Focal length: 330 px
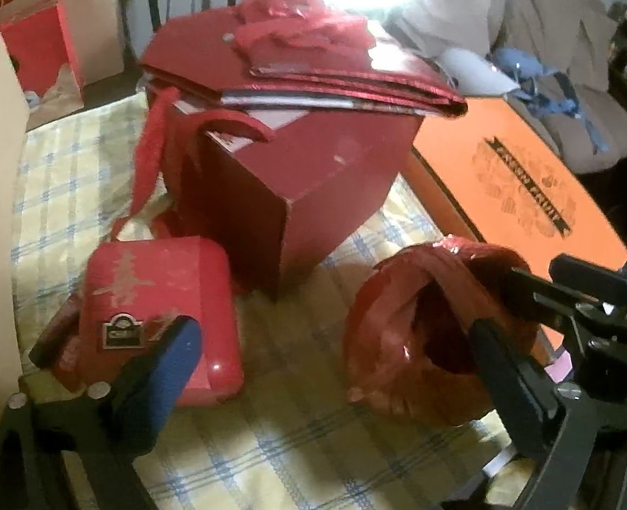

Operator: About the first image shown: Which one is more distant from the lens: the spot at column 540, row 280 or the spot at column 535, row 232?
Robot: the spot at column 535, row 232
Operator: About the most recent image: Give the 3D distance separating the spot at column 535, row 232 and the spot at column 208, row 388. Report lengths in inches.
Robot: around 11.0 inches
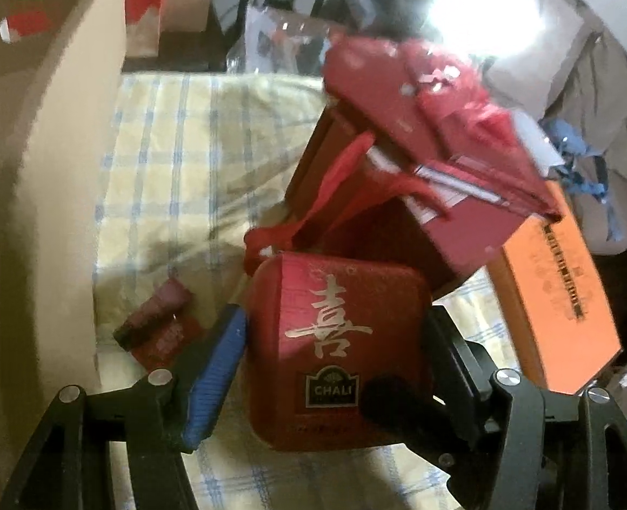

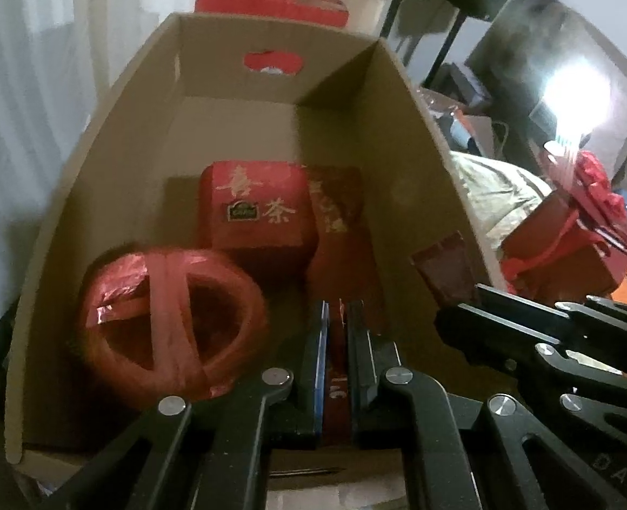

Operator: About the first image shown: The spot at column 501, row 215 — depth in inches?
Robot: around 10.0 inches
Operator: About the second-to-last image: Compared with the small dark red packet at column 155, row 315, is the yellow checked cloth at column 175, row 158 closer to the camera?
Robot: no
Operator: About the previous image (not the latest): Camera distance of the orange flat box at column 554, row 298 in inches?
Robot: around 11.6 inches
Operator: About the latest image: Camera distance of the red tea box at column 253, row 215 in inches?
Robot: around 8.0 inches
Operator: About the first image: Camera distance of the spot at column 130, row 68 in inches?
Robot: around 22.9 inches
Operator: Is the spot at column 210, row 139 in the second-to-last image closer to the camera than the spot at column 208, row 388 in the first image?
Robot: no
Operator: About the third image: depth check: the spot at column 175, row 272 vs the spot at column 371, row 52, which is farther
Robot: the spot at column 371, row 52
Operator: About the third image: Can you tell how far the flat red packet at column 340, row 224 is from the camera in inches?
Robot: around 11.1 inches
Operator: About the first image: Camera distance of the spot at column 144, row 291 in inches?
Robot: around 5.2 inches
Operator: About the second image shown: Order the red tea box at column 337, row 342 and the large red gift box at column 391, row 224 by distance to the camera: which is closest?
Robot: the red tea box
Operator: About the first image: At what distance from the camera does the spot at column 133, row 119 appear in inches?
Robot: around 10.4 inches
